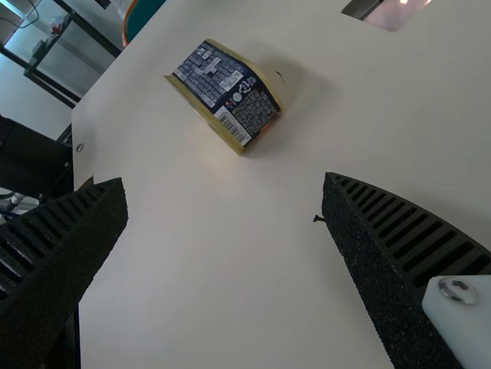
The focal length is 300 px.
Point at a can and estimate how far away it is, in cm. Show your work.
Position in the image: (226, 92)
Opposite edges: (201, 116), (255, 66)
Apparent span = √((255 - 201)² + (116 - 66)²) = 74 px
Actual span ≈ 5.0 cm
Depth = focal length · actual span / apparent span = 300 · 5.0 / 74 = 20.3 cm
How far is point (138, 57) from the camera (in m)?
0.491
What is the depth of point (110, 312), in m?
0.261
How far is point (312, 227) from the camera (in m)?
0.183
